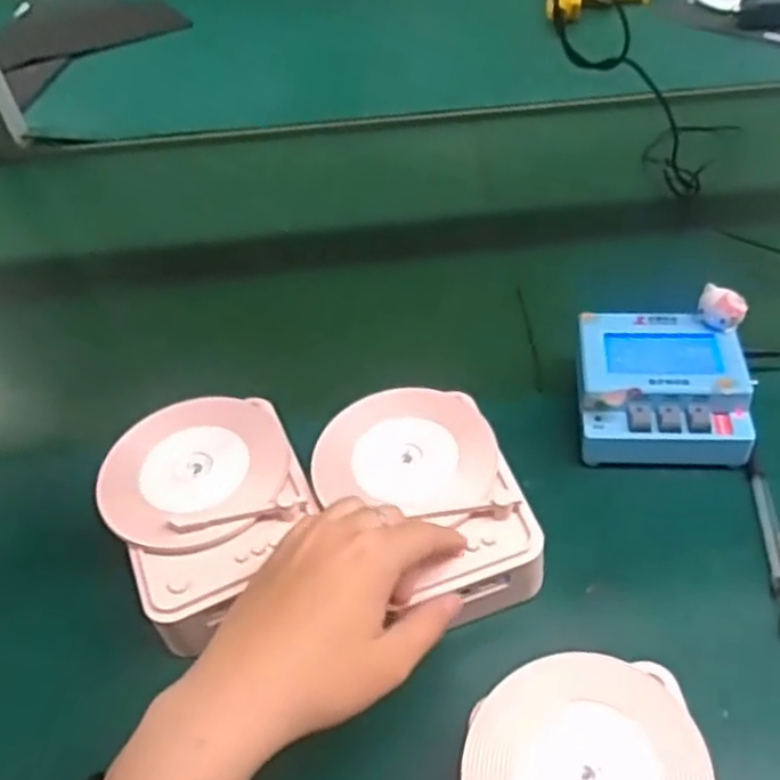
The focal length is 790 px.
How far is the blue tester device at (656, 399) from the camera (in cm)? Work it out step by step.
Opposite edges: (577, 389), (754, 389)
Actual size ≈ 11.3 cm
Apparent size = 754 - 577 = 177 px
Depth = focal length * actual size / apparent size = 790 * 11.3 / 177 = 50.4 cm
